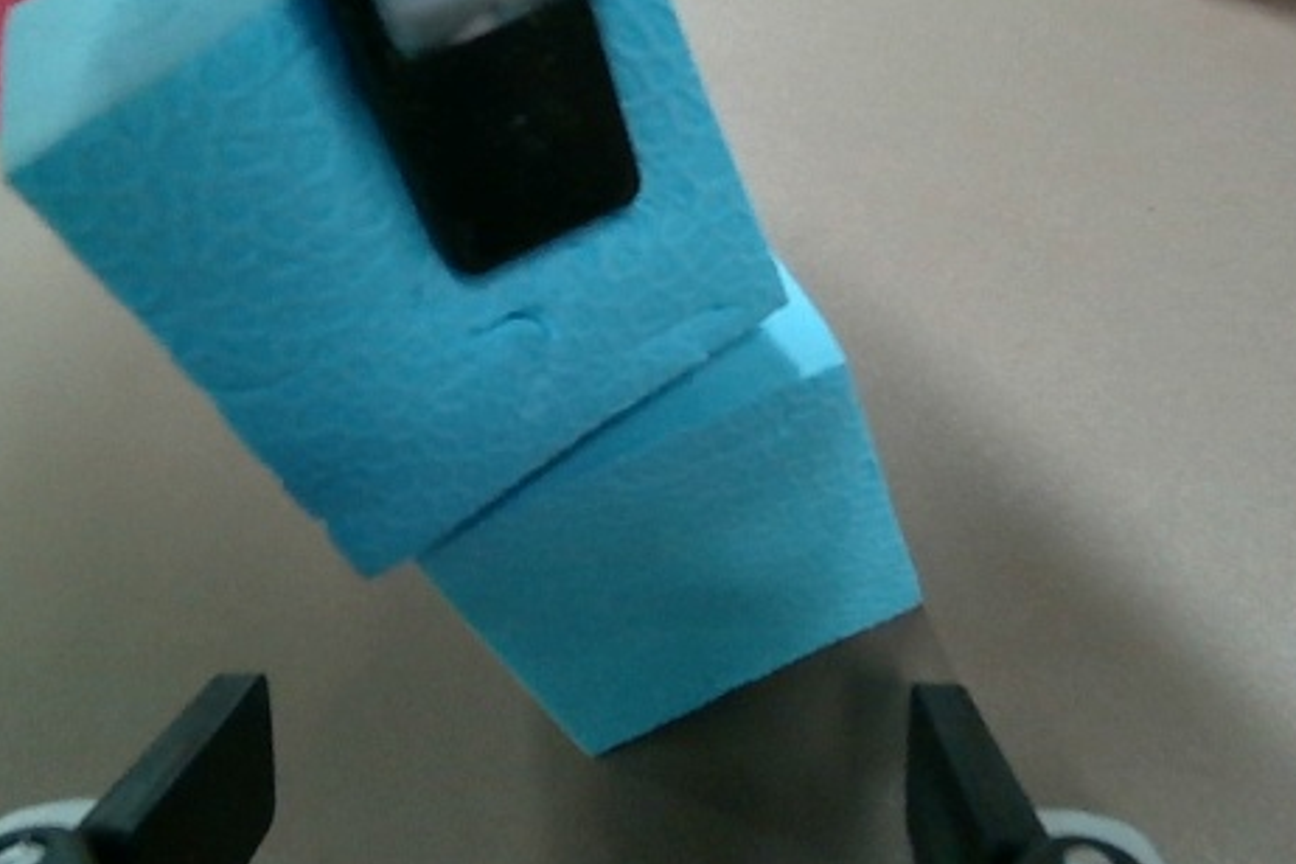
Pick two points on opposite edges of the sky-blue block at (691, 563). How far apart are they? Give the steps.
Physical size ≈ 6.1 cm
Edge pixels: (526, 687), (868, 432)
Apparent size = √((868 - 526)² + (687 - 432)²) = 427 px
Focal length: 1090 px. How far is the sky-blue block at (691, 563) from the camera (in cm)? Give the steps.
Distance = focal length · physical size / apparent size = 1090 · 6.1 / 427 = 15.6 cm
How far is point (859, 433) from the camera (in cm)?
14.4
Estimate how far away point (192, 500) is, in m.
0.250
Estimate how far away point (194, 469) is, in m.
0.257
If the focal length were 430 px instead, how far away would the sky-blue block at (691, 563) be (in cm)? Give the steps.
Distance = focal length · physical size / apparent size = 430 · 6.1 / 427 = 6.1 cm
